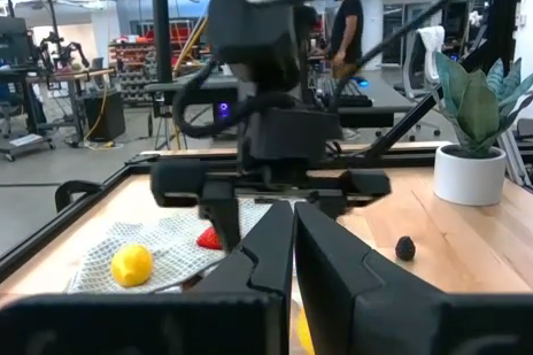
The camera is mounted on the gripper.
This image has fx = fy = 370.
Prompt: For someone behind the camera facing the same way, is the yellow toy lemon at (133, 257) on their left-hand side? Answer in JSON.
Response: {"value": "yes"}

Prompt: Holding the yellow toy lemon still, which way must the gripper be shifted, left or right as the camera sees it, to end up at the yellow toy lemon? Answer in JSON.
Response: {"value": "left"}

